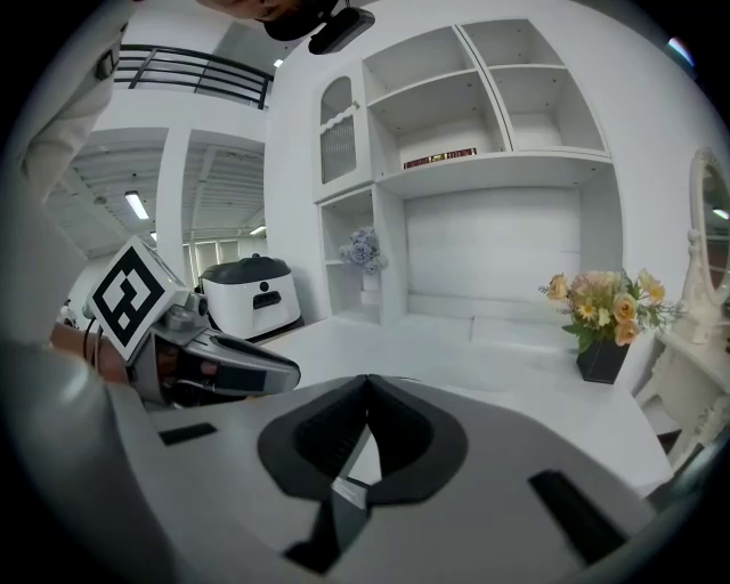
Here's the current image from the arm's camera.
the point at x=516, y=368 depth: 0.31 meters
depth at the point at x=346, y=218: 0.80 meters
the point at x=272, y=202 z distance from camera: 1.36 meters
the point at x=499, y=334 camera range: 0.46 meters
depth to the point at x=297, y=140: 1.02 meters
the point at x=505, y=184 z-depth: 0.45 meters
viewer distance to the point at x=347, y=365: 0.41 meters
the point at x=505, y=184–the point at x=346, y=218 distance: 0.69 meters
